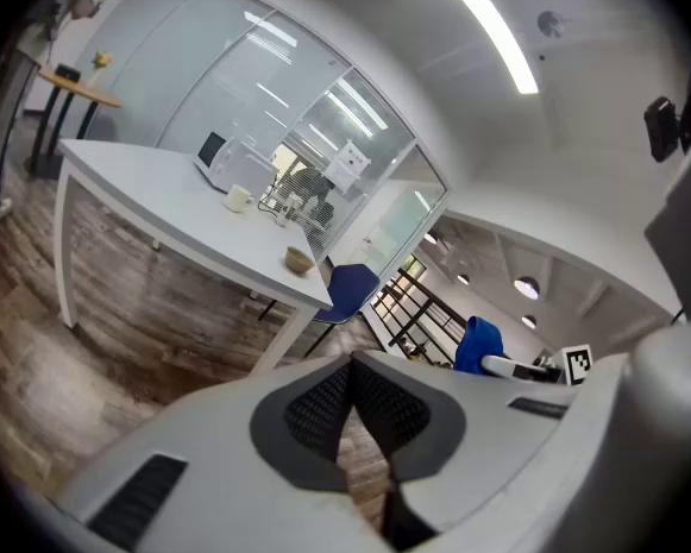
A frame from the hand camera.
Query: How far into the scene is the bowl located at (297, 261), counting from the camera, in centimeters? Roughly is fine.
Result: around 56 centimeters
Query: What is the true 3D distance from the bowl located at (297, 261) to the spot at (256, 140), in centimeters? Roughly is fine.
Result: around 150 centimeters
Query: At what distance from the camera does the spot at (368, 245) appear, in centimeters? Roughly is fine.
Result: around 292 centimeters
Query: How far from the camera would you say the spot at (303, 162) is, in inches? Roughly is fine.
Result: around 60 inches
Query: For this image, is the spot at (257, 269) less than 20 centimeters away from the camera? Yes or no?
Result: no
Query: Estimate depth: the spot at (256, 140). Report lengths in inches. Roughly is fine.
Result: around 49 inches
